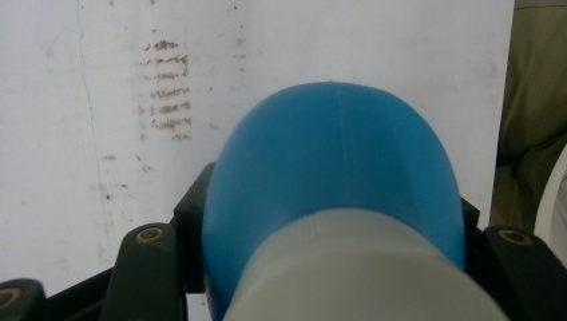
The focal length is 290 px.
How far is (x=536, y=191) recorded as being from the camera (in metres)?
0.302

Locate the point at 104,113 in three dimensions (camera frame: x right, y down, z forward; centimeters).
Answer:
(-13.1, -3.6, 21.2)

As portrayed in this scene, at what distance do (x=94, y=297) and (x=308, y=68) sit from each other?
174 millimetres

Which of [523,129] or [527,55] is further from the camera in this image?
[523,129]

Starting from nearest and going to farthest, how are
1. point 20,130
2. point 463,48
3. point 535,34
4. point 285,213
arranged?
point 285,213
point 463,48
point 20,130
point 535,34

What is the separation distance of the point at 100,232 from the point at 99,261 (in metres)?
0.025

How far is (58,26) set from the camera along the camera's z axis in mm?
204

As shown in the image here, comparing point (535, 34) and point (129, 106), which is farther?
point (535, 34)

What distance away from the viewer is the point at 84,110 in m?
0.212

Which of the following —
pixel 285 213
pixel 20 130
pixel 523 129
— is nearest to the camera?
pixel 285 213

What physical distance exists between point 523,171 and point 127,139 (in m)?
0.404

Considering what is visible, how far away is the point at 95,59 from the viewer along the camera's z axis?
0.206 m

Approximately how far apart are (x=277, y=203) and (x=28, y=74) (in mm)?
239

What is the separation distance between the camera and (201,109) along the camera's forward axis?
20.9cm

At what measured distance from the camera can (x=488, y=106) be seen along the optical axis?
0.201 metres

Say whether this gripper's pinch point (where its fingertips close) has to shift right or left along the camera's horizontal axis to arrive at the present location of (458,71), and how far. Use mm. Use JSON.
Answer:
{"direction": "right", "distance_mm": 110}

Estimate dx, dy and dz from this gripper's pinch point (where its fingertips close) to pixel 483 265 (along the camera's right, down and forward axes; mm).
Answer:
(46, 21, -34)

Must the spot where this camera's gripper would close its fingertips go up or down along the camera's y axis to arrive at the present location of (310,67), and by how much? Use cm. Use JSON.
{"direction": "up", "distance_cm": 7.3}

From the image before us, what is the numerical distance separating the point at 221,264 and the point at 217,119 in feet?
0.474

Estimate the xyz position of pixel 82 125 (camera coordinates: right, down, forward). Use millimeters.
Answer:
(-150, -27, 214)

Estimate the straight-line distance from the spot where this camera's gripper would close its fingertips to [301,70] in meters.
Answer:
0.114

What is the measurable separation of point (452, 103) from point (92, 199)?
275 millimetres

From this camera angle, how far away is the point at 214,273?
0.083 metres

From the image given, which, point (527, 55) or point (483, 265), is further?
point (527, 55)

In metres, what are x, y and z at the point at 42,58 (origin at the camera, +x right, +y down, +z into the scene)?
(-0.174, -0.075, 0.208)

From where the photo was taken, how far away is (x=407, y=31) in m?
0.196

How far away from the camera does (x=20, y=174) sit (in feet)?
0.729
